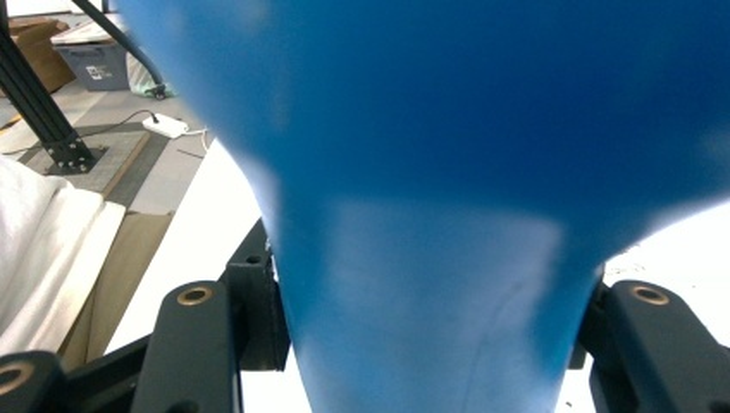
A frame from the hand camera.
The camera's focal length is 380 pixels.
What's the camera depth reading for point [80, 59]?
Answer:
1.90 meters
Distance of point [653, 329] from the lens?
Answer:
0.06 meters
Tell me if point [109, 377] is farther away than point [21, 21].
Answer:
no
